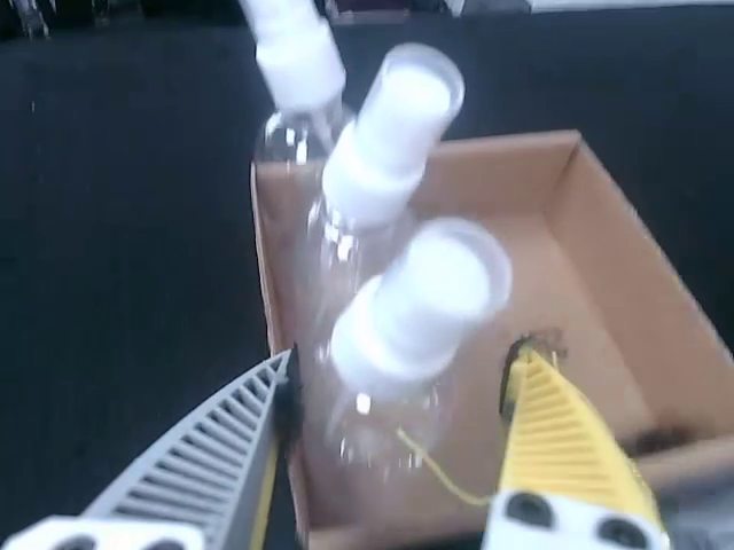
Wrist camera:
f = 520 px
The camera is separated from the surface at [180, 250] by 11.2 inches.
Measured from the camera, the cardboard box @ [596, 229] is 11.0 inches away.
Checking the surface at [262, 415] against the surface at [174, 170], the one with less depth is the surface at [262, 415].
